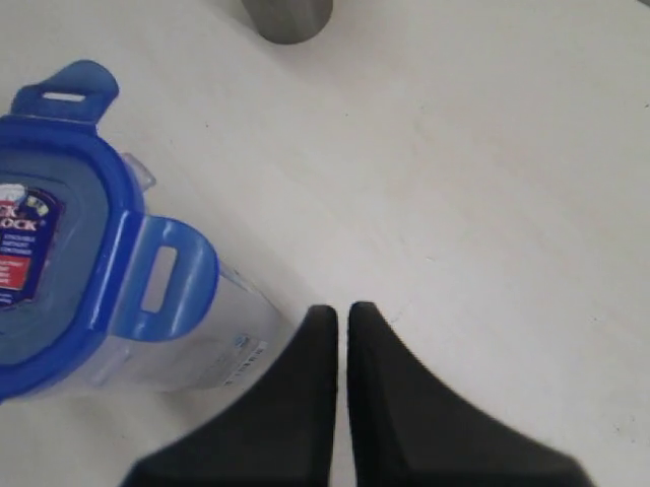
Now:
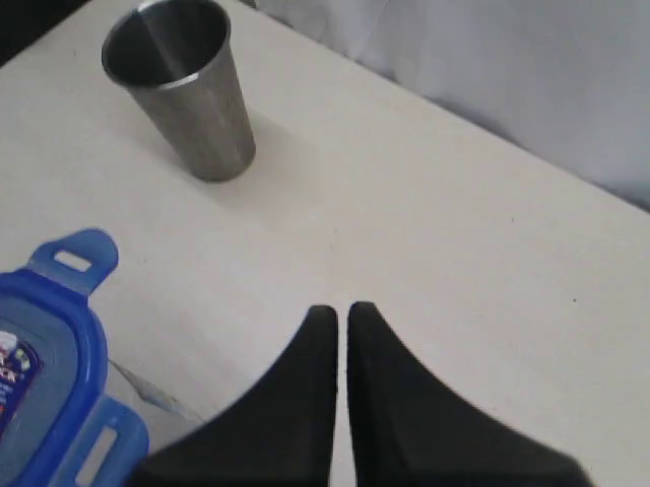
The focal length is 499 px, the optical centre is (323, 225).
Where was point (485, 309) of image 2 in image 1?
[596, 213]
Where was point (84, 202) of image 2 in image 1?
[142, 58]
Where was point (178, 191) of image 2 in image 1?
[243, 52]
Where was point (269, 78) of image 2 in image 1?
out of view
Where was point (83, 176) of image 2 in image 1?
[141, 29]
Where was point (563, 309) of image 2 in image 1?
out of view
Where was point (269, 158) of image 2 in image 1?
[349, 19]
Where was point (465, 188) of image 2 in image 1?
[589, 66]
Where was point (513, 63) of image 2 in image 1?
out of view
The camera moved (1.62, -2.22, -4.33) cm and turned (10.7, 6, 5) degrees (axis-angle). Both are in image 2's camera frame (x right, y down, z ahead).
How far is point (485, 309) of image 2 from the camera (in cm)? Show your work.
Same point in image 1: (596, 213)
Lens distortion: small
With the camera's turn undone = (596, 213) rotated by (-10.7, -6, -5) degrees = (535, 284)
Shift in x = 535 - 485 = 50 px
Pixels from centre = 535 - 323 = 212 px
Depth = (focal length * move right - pixels from centre * move ahead) / shift = (499 * 1.62 - 212 * (-4.33)) / 50 = (808.38 - (-917.96)) / 50 = 1726.34 / 50 = 34.5 cm
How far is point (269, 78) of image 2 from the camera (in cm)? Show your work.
Same point in image 1: out of view, so can't triangulate
Depth by eye: about 48.6 cm
